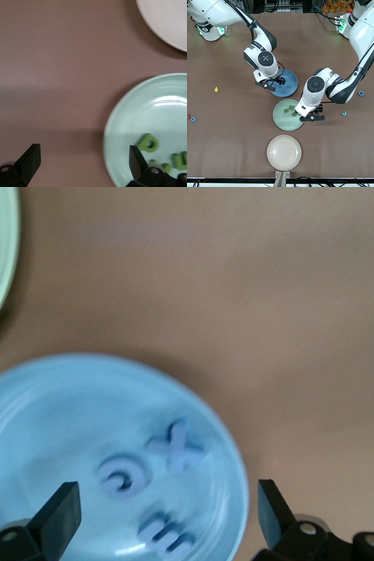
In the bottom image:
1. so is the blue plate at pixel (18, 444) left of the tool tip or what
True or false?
true
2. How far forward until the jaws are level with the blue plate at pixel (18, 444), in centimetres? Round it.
3
